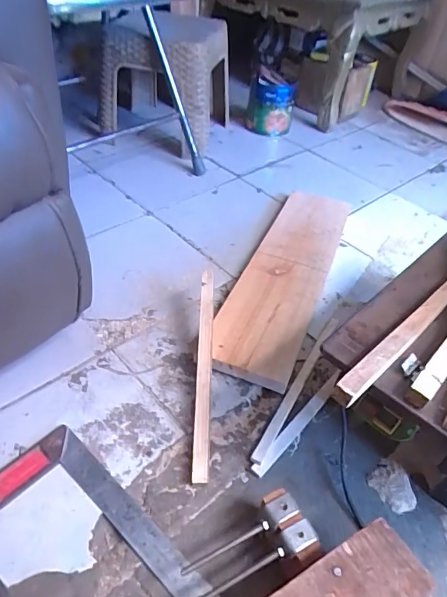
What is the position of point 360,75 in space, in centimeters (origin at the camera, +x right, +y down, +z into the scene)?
(49.0, -79.7, 155.3)

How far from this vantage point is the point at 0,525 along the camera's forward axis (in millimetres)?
531

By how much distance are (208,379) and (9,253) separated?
0.329m

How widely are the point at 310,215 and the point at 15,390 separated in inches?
28.47

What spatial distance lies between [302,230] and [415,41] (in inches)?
48.85

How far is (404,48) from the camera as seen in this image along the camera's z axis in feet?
5.634

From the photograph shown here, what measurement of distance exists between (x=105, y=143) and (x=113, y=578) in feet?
3.476

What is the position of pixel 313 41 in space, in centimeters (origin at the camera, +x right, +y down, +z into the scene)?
(33.9, -96.9, 163.5)

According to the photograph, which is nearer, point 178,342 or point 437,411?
point 437,411

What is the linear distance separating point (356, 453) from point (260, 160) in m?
0.903

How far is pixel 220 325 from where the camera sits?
0.775 meters

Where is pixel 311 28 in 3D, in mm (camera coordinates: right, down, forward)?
(309, -942, 1515)

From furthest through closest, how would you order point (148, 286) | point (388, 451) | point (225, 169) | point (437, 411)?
point (225, 169)
point (148, 286)
point (388, 451)
point (437, 411)

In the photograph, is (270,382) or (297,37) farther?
(297,37)

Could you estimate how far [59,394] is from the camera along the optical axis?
0.664m

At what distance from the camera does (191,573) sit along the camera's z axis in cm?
52.0

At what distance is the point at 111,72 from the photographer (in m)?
1.112

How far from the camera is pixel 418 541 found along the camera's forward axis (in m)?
0.566

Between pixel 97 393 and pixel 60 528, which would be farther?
pixel 97 393

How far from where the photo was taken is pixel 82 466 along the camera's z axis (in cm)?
58.7

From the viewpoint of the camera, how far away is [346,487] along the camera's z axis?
61.7cm

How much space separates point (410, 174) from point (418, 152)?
0.226 meters

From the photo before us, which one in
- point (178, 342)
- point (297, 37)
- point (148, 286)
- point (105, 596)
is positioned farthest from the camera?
point (297, 37)
